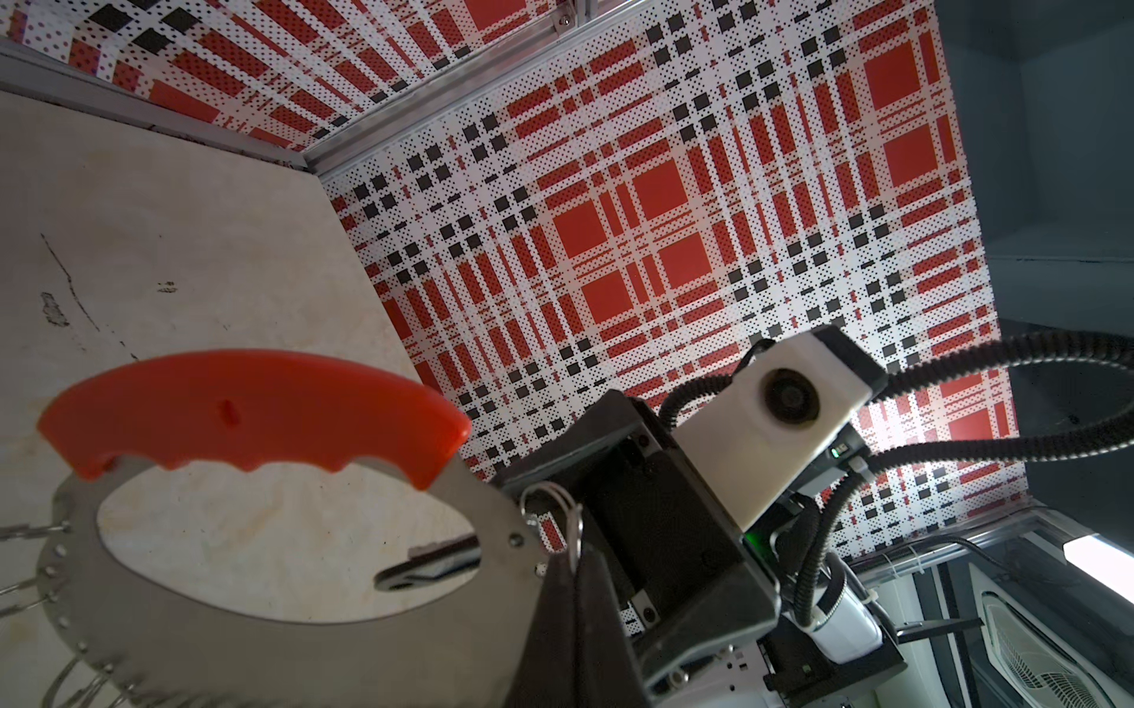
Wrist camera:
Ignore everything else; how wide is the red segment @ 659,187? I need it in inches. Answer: 2.8in
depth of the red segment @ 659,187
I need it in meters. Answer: 0.641m
